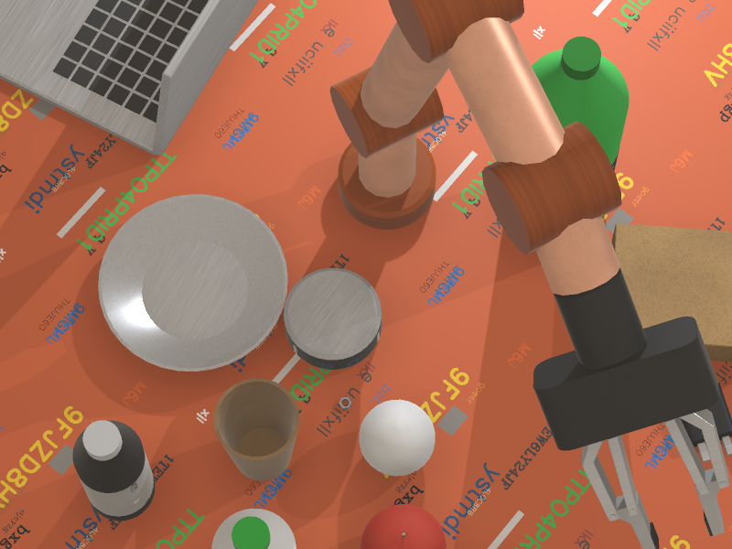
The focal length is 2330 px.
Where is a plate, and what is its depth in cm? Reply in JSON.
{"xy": [192, 283], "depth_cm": 206.1}
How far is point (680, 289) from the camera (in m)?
2.016
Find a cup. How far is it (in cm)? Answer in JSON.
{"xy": [257, 426], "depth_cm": 200.9}
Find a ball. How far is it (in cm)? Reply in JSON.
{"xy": [397, 437], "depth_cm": 194.6}
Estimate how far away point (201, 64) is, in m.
2.041
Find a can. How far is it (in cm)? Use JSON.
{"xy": [332, 318], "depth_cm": 201.5}
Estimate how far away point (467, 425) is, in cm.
201.6
